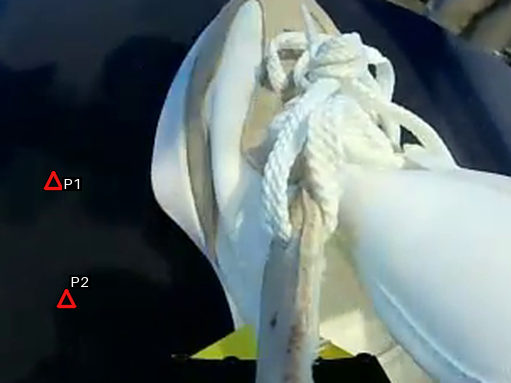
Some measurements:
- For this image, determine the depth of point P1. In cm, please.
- It's roughly 22.3 centimetres from the lens.
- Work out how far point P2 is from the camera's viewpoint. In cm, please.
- I'd say 19.9 centimetres.
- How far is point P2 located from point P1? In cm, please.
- ~8.2 centimetres
